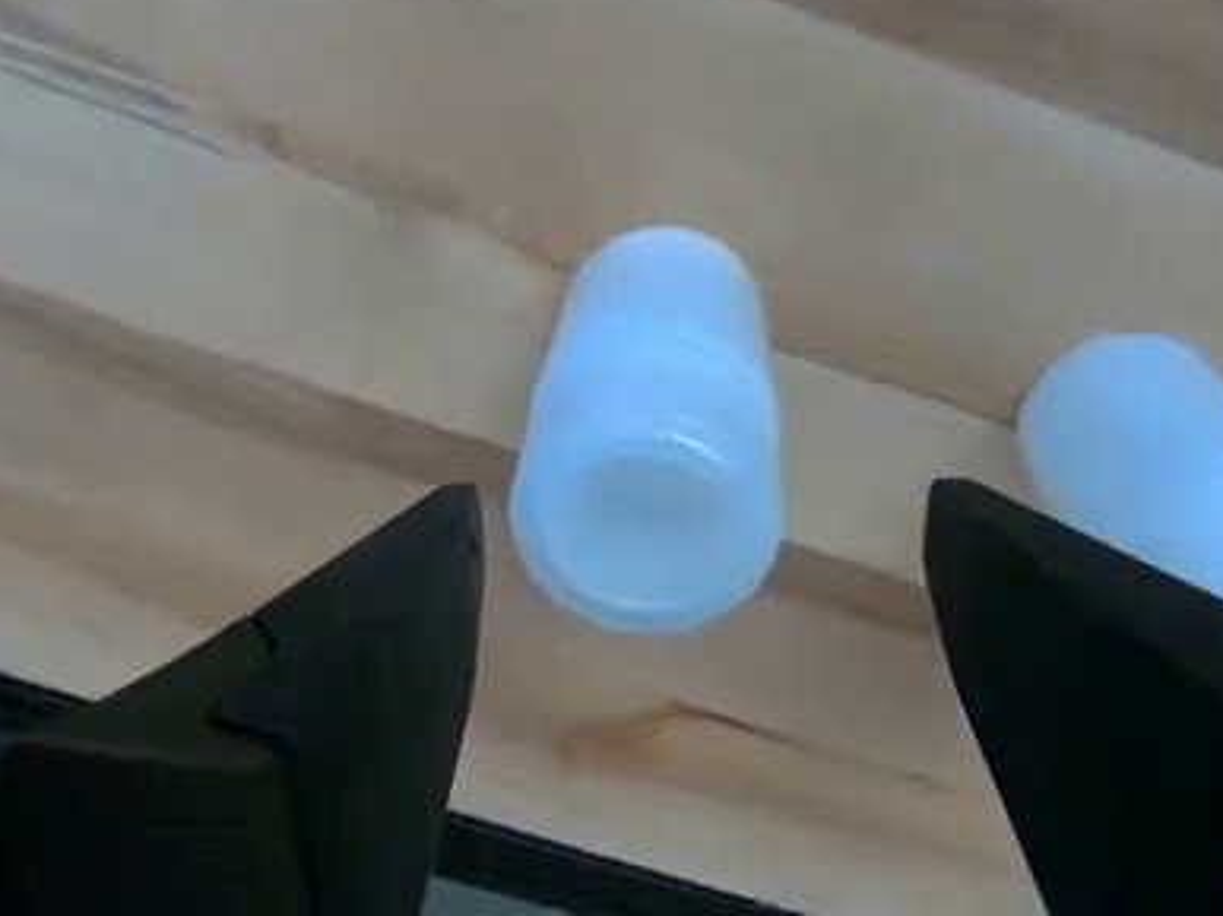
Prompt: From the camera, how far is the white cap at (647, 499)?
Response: 116 mm

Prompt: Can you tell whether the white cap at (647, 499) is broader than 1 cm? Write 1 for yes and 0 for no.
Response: 1

